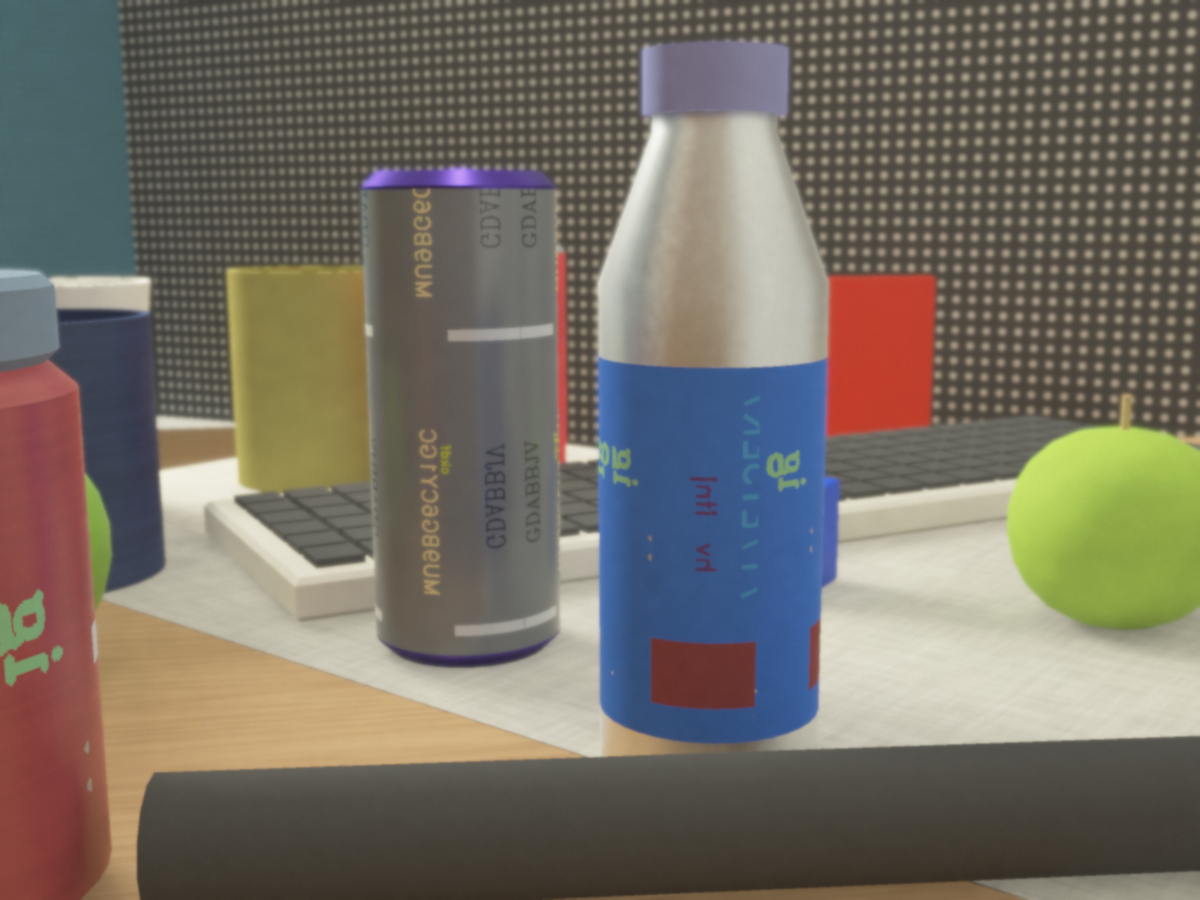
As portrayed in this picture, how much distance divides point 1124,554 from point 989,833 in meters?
0.161

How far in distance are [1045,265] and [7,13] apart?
132.02 inches

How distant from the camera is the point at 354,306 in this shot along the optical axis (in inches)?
23.48

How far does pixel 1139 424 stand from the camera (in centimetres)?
360.2

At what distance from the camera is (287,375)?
592 millimetres

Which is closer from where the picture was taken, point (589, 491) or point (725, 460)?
point (725, 460)

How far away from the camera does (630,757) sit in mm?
246

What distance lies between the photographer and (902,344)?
260.6 cm

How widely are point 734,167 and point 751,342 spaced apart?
3.5cm

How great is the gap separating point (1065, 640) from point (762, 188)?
19.4 cm

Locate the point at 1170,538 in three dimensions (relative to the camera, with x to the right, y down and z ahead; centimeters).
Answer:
(15.7, 2.4, 37.3)

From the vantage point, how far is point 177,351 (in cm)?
498.0

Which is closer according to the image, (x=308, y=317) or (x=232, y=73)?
(x=308, y=317)

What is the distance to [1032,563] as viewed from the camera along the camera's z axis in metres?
0.395

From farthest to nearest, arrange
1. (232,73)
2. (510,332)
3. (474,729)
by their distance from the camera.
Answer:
(232,73) > (510,332) > (474,729)

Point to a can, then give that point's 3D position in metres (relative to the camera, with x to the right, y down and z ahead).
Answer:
(463, 412), at (-0.036, -0.010, 0.355)

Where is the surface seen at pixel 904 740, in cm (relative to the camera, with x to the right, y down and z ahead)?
(7.2, 6.9, 32.0)

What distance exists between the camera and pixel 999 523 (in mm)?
540
